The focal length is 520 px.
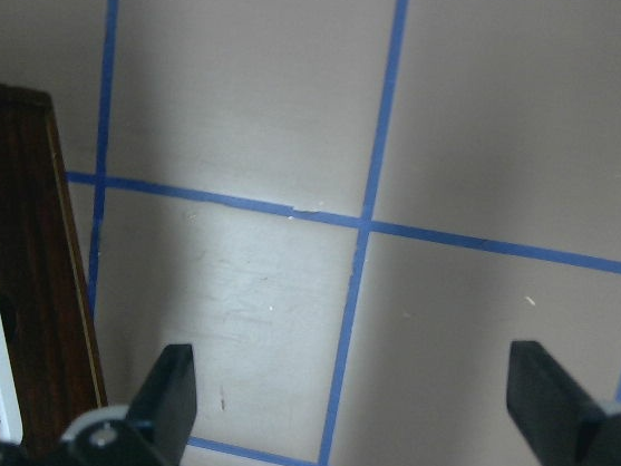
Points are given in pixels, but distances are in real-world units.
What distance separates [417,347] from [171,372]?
360 millimetres

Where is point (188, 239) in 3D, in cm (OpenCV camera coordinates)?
(-10.8, 0.5, 46.4)

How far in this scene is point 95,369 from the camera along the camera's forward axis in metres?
0.482

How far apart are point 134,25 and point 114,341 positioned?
0.283 m

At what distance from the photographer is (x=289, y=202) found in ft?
1.468

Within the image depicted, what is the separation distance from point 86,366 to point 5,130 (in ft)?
0.697

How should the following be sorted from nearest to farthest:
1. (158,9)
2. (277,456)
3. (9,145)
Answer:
(9,145) < (158,9) < (277,456)

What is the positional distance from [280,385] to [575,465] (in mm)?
394

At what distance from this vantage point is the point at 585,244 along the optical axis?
425 mm

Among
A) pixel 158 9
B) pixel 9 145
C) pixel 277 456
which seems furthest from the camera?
pixel 277 456

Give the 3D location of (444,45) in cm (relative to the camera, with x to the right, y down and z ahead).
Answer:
(10.5, -14.8, 41.0)

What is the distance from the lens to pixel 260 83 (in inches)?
17.02

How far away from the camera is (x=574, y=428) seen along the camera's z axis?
0.108 metres

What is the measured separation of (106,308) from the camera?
484 mm

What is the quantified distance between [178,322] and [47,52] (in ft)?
0.859

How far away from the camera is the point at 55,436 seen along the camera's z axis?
0.419 m

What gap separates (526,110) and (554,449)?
34.9 centimetres

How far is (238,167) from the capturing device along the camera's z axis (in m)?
0.447

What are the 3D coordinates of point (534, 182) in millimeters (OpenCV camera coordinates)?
(181, -41, 421)

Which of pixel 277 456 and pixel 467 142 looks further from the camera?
pixel 277 456

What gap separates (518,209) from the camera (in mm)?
426

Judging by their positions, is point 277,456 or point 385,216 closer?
point 385,216

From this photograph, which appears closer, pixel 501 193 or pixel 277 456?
pixel 501 193
